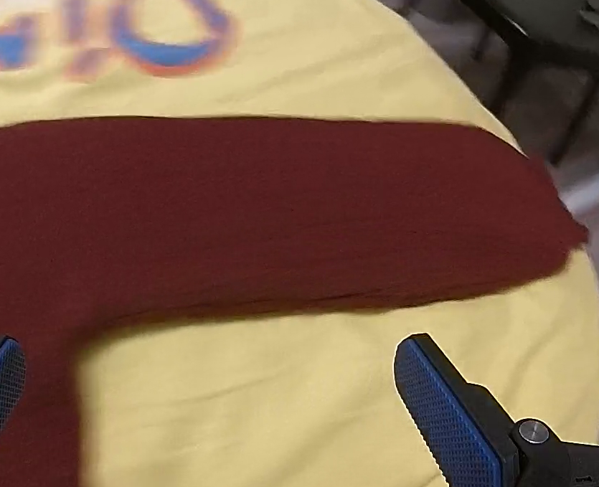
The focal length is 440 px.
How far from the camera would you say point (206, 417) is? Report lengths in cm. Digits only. 23.1
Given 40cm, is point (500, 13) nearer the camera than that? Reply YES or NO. NO
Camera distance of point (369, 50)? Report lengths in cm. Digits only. 42.2
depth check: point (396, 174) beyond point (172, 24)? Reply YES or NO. NO
